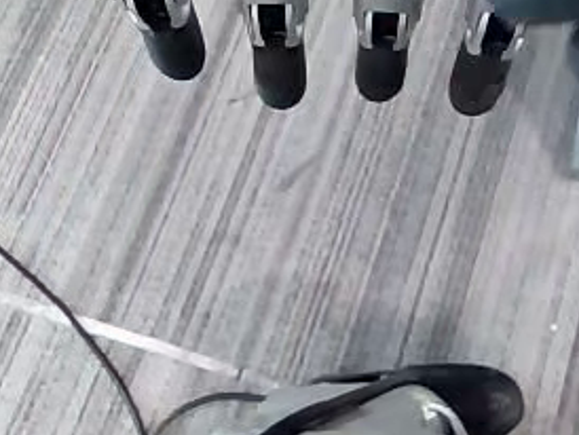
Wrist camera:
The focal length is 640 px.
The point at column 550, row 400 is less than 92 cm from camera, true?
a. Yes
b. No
a
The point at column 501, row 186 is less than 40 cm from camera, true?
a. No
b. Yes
a
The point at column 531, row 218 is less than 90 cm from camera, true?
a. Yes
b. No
a
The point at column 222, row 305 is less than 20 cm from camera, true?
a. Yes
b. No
b
